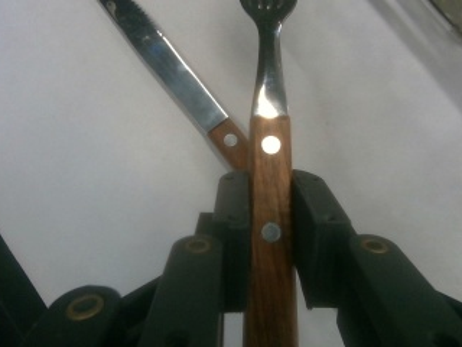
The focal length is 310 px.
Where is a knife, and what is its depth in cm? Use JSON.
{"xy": [173, 68], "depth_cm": 15.3}
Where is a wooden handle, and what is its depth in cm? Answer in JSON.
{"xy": [270, 217], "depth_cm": 8.2}
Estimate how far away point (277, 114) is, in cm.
8.8
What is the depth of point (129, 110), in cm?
15.2
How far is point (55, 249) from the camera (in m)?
0.144
